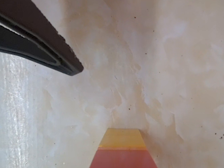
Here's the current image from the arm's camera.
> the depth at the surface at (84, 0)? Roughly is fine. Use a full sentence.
The surface at (84, 0) lies at roughly 23 centimetres from the camera.
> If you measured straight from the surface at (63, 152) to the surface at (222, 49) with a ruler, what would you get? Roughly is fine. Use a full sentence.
A straight line from the surface at (63, 152) to the surface at (222, 49) would be 18 centimetres long.
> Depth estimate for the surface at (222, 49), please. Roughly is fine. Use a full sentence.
As far as I can tell, the surface at (222, 49) is 22 centimetres from the camera.
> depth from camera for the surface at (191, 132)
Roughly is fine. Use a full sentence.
In camera coordinates, the surface at (191, 132) has a depth of 22 centimetres.
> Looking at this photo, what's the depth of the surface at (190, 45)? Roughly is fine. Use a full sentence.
The estimated depth of the surface at (190, 45) from the camera is 22 centimetres.
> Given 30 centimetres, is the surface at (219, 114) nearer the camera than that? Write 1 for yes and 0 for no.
1
